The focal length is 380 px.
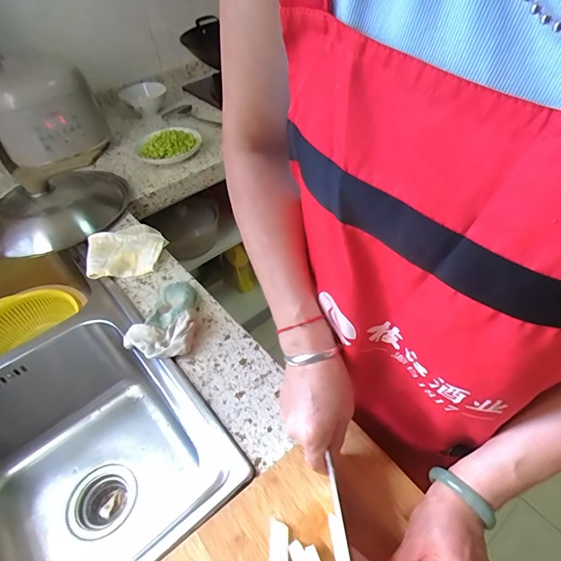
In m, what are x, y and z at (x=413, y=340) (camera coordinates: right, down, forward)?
(0.107, 0.049, 0.300)

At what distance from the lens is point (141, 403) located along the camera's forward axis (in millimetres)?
753

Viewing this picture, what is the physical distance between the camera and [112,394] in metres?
0.737

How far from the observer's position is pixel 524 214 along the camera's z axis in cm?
17.7

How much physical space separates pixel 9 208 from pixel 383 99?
86.8 cm

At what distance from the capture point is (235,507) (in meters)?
0.402

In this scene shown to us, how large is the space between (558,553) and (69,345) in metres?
1.282

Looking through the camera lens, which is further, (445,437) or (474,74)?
(445,437)

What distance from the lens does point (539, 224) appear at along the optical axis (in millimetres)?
174

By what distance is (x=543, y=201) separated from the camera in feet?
0.554

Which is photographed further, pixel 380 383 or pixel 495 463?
pixel 380 383

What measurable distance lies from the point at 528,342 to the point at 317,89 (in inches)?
7.68

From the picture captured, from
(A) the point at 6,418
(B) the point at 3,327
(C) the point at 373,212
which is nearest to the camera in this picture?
(C) the point at 373,212

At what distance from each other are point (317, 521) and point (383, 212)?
32.9 cm

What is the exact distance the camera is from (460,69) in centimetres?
16.8

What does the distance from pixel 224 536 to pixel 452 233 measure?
367mm

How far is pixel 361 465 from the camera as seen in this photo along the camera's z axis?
0.414 metres

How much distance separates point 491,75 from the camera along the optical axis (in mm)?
165

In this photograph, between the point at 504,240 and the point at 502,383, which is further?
the point at 502,383

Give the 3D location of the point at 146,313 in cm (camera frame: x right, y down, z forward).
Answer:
(-21.8, 5.4, 63.4)

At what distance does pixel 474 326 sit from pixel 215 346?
1.349ft

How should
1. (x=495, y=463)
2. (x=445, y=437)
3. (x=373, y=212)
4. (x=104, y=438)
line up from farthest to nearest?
(x=104, y=438)
(x=445, y=437)
(x=495, y=463)
(x=373, y=212)

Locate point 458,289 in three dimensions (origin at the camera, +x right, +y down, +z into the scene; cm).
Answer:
(10.7, 0.5, 22.3)
